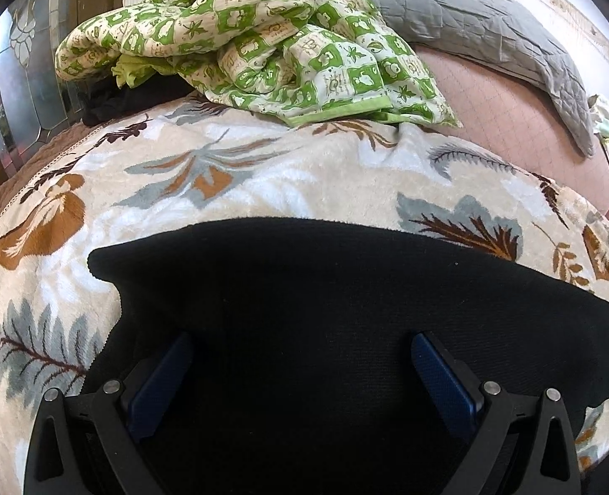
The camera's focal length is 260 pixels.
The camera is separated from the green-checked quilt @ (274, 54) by 27.1 cm.
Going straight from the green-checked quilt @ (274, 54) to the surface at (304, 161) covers 21.8 cm.
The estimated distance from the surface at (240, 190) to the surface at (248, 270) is 5.3 cm.
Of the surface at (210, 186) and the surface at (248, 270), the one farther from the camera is the surface at (210, 186).
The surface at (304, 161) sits 17.8 cm from the camera.
